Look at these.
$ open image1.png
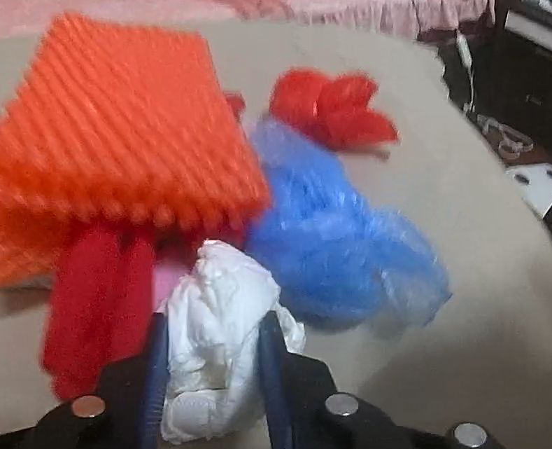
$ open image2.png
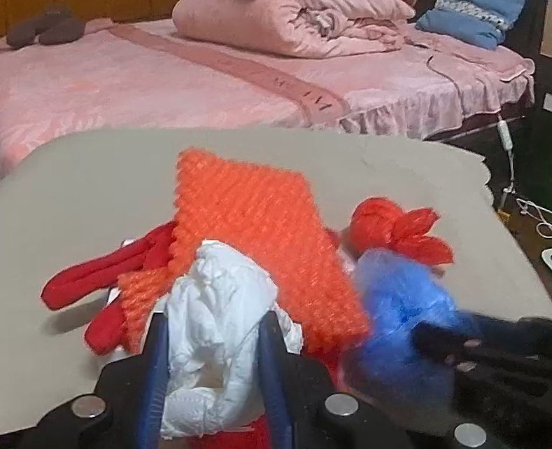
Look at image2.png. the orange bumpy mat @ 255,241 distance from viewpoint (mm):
223
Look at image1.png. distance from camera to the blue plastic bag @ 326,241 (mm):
169
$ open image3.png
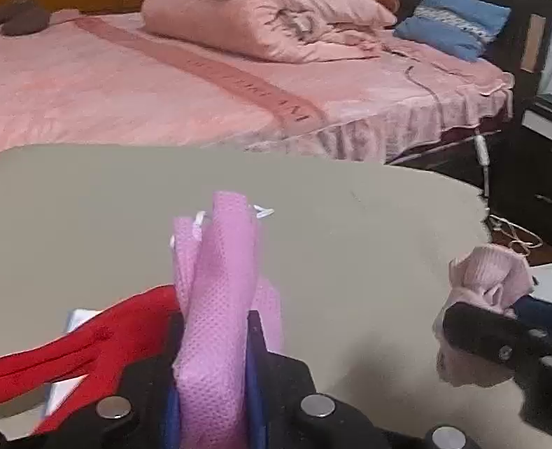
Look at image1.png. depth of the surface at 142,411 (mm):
79
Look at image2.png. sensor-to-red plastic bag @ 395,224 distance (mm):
324
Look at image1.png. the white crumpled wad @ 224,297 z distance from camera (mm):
118
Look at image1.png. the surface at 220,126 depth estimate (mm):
168
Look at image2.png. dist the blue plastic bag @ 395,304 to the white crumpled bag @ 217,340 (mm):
137
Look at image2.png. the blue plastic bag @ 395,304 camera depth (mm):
232
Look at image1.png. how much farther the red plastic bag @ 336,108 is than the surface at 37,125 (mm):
132
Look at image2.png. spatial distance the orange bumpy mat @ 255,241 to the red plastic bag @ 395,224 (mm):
145
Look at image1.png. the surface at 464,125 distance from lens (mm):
344
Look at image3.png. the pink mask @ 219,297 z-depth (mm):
113
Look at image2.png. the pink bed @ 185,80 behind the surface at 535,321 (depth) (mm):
779
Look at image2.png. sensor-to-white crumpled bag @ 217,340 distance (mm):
125
